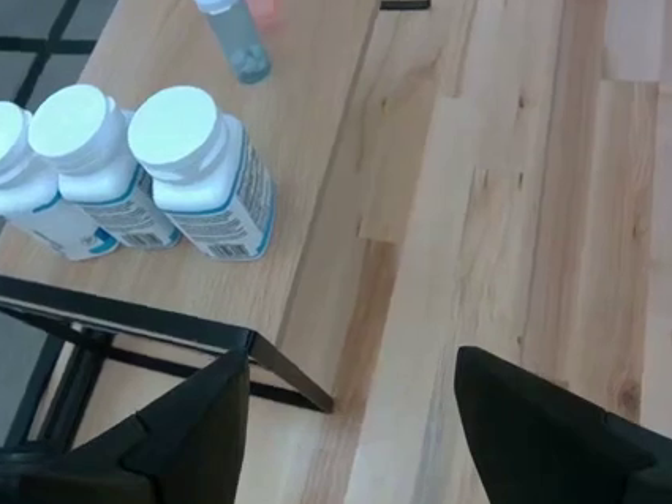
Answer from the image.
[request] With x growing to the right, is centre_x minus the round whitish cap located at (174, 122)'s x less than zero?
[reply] no
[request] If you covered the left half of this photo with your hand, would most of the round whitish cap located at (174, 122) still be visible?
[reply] no
